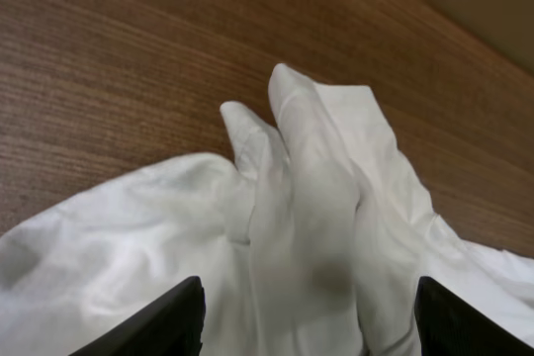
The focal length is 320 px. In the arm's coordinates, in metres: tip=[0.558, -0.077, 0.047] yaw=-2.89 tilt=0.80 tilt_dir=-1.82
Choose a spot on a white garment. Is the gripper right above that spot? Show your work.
White garment: at (307, 231)
Going straight down, the gripper lands at: (288, 287)
Error right in the image ≈ 0.004 m
Error up in the image ≈ 0.019 m
Image right, in the arm's axes = (cos(yaw), sin(yaw)) = (cos(-2.89), sin(-2.89)) = (-0.969, -0.249)
Image up, in the arm's axes = (-sin(yaw), cos(yaw)) = (0.249, -0.969)
Move = error right * image right + error up * image up = 0.004 * (-0.969, -0.249) + 0.019 * (0.249, -0.969) = (0.001, -0.019) m
Goal = tip + move = (0.558, -0.077) + (0.001, -0.019) = (0.559, -0.096) m
Length of the move = sqrt(0.001^2 + (-0.019)^2) = 0.019 m
Lined up (within 0.02 m)? 0.019 < 0.02, so yes
